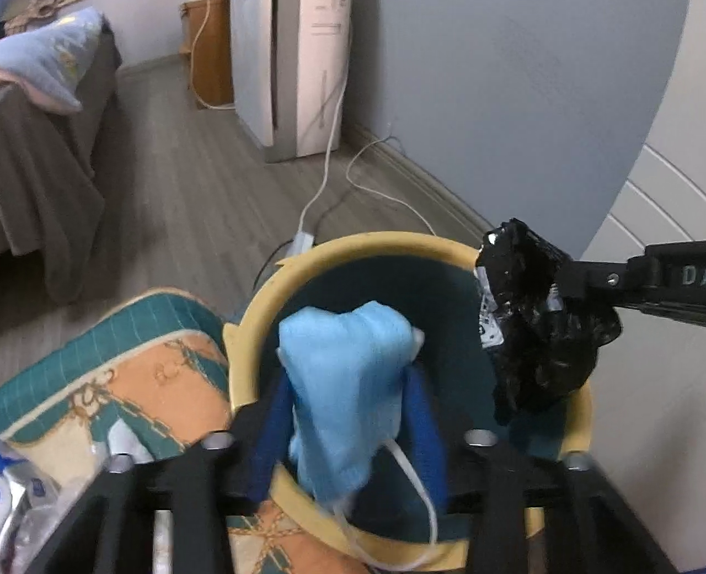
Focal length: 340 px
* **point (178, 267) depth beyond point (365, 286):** 0.30 m
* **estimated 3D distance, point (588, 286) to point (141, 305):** 0.31 m
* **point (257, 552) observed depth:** 0.14 m
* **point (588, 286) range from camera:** 0.13 m
